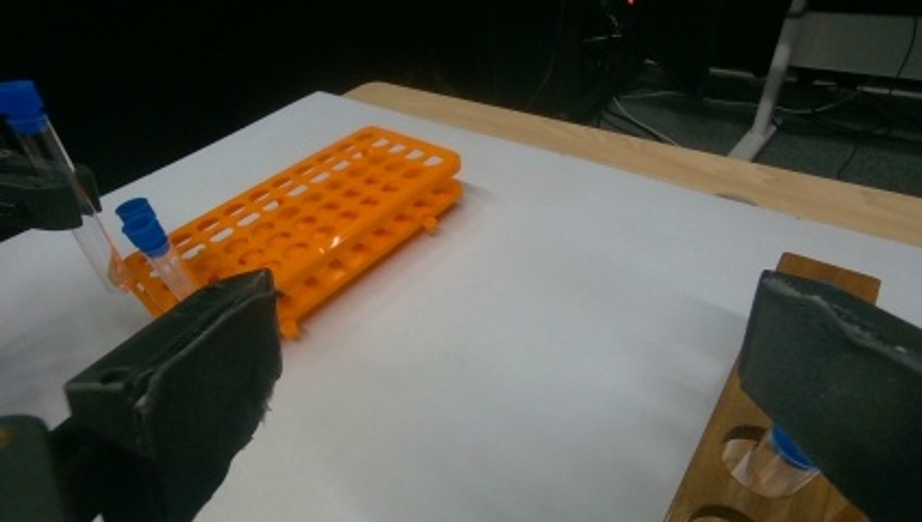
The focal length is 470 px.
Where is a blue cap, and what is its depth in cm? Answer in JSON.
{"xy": [29, 118], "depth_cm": 21.0}
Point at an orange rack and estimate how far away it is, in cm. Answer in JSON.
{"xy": [320, 220], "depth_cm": 34.1}
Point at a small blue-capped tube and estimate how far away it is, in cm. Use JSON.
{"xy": [142, 229], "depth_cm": 23.8}
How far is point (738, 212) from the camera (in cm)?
36.0
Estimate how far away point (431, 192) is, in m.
0.395
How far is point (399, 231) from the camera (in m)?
0.368
